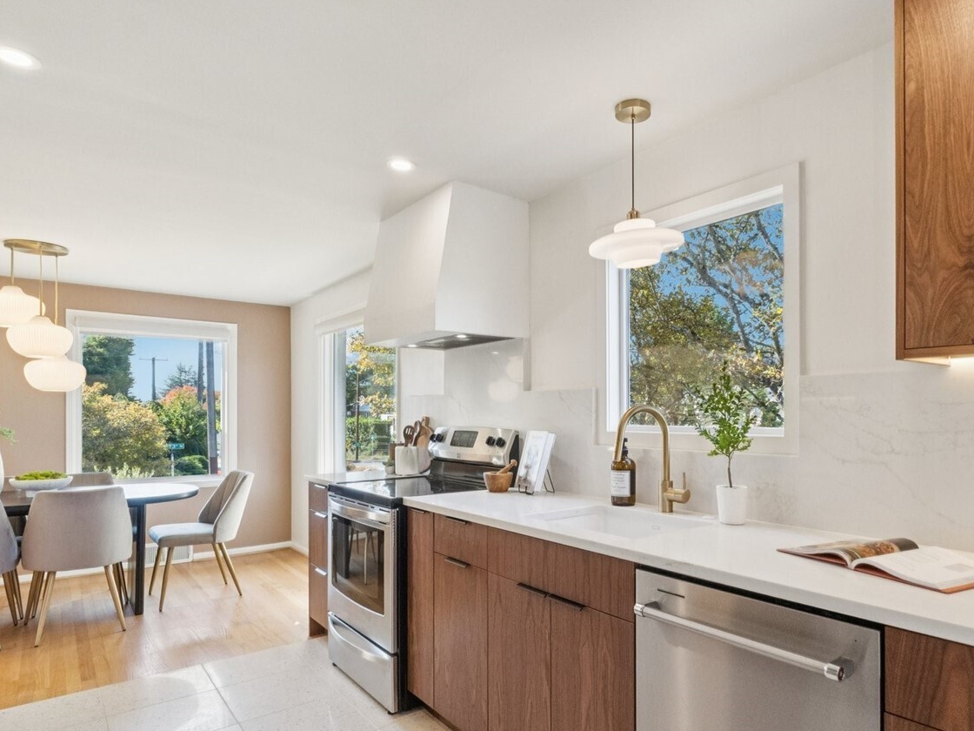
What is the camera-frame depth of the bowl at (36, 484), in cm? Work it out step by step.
Edges: (9, 483), (72, 481)
Actual span across the line of sight ≈ 38.7 cm
Span in pixels = √((72 - 9)² + (483 - 481)²) = 63 px
Focal length ≈ 610 px
Distance from the camera = focal length × actual span / span in pixels = 610 × 38.7 / 63 = 374.7 cm
